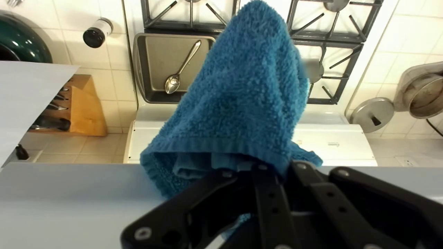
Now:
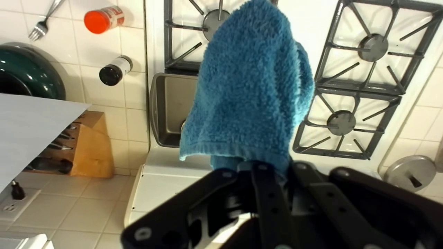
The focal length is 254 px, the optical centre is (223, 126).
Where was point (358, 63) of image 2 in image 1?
[323, 13]
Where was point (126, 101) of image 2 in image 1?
[110, 62]
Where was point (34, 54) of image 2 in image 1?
[15, 21]
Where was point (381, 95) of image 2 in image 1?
[345, 43]
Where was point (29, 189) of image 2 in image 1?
[32, 150]
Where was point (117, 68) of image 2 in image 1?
[99, 30]
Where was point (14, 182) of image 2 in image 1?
[17, 145]
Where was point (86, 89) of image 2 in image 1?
[71, 52]
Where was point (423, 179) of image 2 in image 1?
[383, 118]
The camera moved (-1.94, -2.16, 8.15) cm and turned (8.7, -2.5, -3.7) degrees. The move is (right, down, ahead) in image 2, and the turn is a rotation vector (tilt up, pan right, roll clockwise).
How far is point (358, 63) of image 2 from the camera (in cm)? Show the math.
Match in image 1: (323, 13)
Lens distortion: small
With the camera's turn undone = (323, 13) rotated by (-8.7, 2.5, 3.7) degrees = (336, 62)
Parallax in x = 336 - 358 = -22 px
Pixels from centre = 336 - 223 = 113 px
Depth = (focal length * move right - pixels from centre * move ahead) / parallax = (254 * (-1.94) - 113 * 8.15) / (-22) = (-492.76 - 920.95) / (-22) = -1413.71 / (-22) = 64.3 cm
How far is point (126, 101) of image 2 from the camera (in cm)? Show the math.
Match in image 1: (110, 62)
Lens distortion: small
With the camera's turn undone = (110, 62) rotated by (-8.7, 2.5, 3.7) degrees = (129, 96)
Parallax in y = 96 - 101 = -5 px, too small to triangulate
Depth ≈ 71.7 cm
